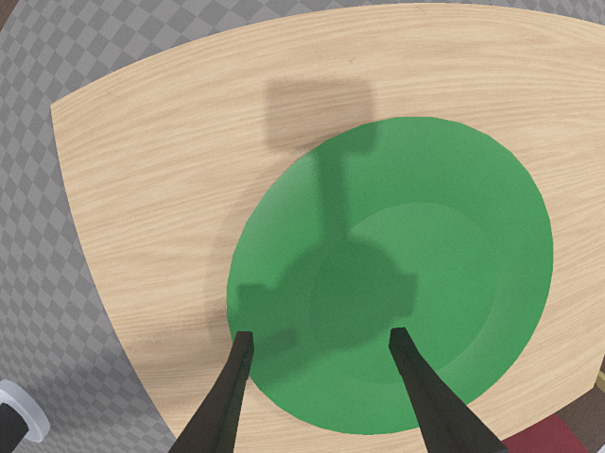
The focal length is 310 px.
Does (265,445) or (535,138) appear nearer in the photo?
(535,138)

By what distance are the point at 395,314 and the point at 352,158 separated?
0.363ft

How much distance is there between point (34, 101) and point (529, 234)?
0.389 metres

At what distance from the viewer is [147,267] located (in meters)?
0.196

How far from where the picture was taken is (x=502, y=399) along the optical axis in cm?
23.7

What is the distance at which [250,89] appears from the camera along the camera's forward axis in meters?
0.173

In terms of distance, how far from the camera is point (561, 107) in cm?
17.6

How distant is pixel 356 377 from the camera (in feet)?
0.706

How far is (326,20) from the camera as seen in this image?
164 millimetres

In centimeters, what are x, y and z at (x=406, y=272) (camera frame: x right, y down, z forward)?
(6.8, 3.0, 19.7)

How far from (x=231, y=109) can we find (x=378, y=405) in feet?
0.784

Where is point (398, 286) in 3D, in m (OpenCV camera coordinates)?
(0.064, 0.040, 0.199)

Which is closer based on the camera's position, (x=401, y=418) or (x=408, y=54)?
(x=408, y=54)

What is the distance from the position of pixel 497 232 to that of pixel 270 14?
0.209 meters

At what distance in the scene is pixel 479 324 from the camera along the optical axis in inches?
8.24

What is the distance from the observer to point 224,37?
0.541 ft

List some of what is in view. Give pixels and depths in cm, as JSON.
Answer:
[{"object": "plate", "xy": [386, 263], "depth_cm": 19.5}]

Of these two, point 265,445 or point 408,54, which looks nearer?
point 408,54
